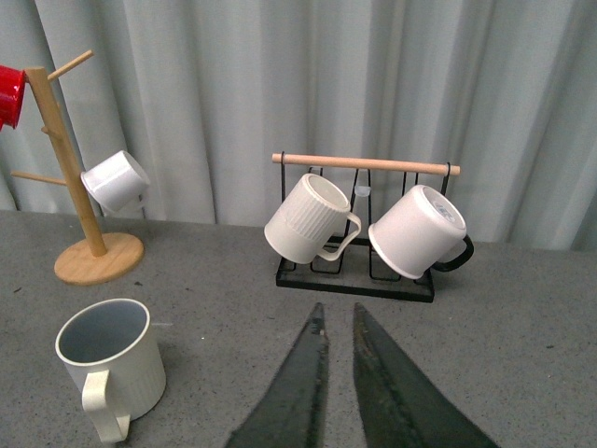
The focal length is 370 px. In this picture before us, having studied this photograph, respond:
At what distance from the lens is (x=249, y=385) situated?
403 mm

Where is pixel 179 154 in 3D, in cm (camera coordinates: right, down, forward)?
(-20.2, -12.5, 62.6)

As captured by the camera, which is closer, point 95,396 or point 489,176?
point 95,396

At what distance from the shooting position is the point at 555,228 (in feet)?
2.052

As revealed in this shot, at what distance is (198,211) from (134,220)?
0.422ft

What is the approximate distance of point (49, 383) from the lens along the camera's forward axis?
1.323 feet

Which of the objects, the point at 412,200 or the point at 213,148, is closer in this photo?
the point at 412,200

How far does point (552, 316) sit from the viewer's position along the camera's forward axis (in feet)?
1.611

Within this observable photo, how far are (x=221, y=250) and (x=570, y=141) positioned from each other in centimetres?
57.9

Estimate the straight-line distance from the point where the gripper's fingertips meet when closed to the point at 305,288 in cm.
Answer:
44.3

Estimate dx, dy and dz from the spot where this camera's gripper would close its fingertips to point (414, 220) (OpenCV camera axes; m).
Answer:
(0.128, -0.032, 0.336)

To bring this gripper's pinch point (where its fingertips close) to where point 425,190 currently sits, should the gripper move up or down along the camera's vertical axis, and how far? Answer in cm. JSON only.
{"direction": "up", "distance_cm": 6.9}

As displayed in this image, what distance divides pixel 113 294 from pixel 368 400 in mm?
532

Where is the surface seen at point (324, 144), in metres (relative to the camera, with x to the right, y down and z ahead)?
(0.042, -0.141, 0.622)

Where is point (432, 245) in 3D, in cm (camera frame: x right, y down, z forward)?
(15.7, 1.9, 43.7)

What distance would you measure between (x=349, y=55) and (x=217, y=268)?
0.374 metres

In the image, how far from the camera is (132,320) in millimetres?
380

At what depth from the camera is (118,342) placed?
15.20 inches

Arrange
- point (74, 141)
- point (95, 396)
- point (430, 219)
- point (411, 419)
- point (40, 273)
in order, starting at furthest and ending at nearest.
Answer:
point (74, 141)
point (40, 273)
point (430, 219)
point (95, 396)
point (411, 419)

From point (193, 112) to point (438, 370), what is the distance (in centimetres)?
50.7

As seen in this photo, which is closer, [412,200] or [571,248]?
[412,200]

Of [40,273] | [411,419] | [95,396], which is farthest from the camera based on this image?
[40,273]

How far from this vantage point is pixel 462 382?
40.5cm

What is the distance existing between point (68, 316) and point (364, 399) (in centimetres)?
52.5

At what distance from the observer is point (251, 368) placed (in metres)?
0.421

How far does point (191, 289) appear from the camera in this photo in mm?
536

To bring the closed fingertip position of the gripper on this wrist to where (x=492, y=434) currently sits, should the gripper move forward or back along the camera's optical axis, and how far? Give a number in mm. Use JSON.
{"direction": "forward", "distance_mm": 254}
